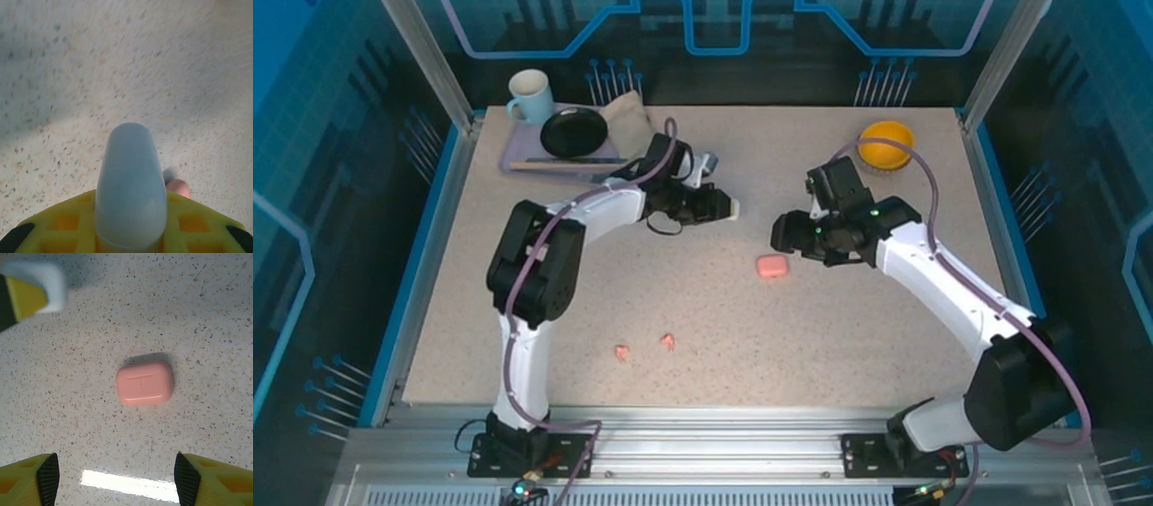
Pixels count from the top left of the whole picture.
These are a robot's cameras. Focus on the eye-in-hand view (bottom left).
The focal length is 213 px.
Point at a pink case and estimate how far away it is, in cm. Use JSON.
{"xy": [145, 383], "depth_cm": 21.7}
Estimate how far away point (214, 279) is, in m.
0.209
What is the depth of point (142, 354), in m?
0.238
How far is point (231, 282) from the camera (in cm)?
20.4
